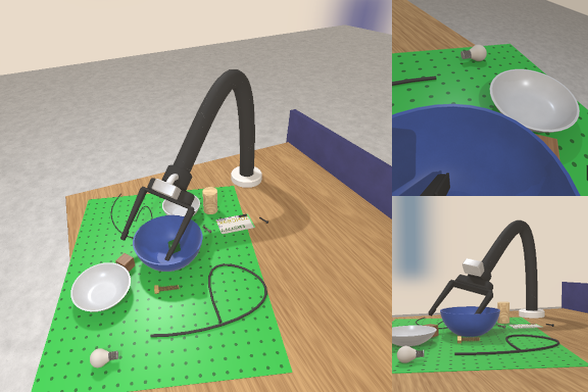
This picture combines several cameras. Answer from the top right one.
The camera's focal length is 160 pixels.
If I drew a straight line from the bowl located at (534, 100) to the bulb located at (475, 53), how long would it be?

13.0 cm

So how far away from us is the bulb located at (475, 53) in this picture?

28.4 cm

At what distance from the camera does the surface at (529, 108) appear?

22.4 cm

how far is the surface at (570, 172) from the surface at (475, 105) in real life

13.5 cm

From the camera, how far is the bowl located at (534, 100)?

23.8 cm

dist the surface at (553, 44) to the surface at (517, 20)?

82.4 cm

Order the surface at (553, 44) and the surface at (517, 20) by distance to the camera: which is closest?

the surface at (553, 44)

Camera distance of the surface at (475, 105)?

22.1 cm

